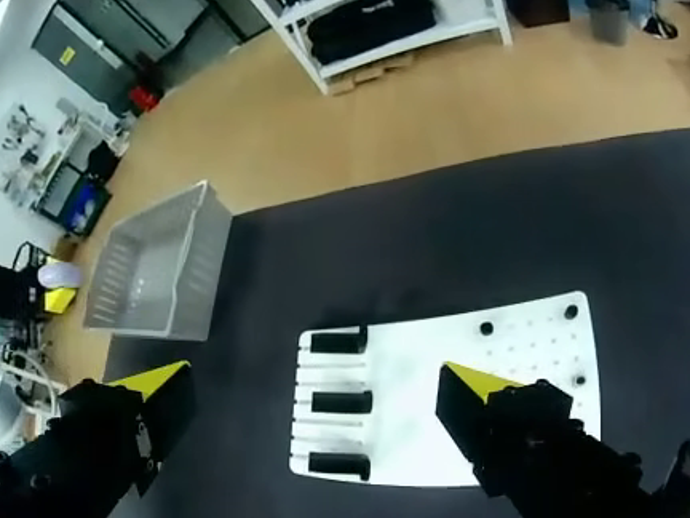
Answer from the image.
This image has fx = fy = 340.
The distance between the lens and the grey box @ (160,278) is 56.9 cm.
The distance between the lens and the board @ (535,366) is 24.7 cm.
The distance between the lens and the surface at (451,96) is 143.0 cm.
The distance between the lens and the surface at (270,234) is 47.2 cm.
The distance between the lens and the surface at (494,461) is 6.7 cm.
